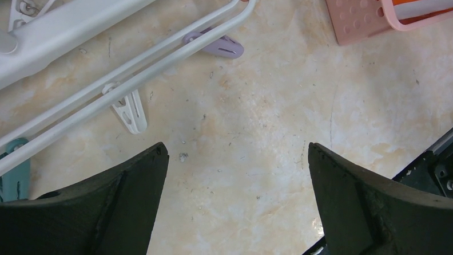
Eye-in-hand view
Q1. After rotating the image 180 degrees, does the purple clip at [225, 48] appear to the left of the teal clip at [11, 183]?
A1. Yes.

Q2. Which direction, right or left, do you sweep the white clip at [127, 107] to get it farther from the gripper, as the camera sees it?
A2. Left.

Q3. After spinning the image half a turn, is the teal clip at [11, 183] on the right-hand side?
A3. Yes.

Q4. Suppose this picture is shown in an ordinary, unmirrored preview. Does the white clip at [127, 107] appear on the left or right side of the purple clip at [225, 48]?
A4. Left.

Q5. Cropping slivers off the image's lower edge, which object is lost sooner, the purple clip at [225, 48] or the teal clip at [11, 183]?
A5. The teal clip.

